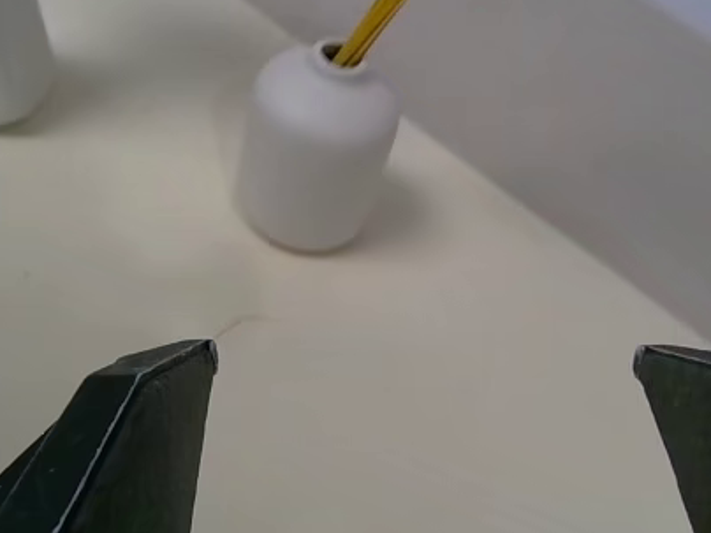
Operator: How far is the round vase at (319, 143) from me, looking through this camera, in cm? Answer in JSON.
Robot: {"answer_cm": 30.6}
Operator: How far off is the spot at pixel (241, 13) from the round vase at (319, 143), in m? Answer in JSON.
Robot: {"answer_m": 0.232}
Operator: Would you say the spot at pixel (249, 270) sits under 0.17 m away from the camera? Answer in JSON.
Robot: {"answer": false}
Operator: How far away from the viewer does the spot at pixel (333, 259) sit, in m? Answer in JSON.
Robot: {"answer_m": 0.365}
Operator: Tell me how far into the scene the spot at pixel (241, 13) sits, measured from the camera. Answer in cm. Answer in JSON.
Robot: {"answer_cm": 49.2}
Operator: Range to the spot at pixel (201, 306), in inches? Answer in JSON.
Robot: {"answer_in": 12.7}
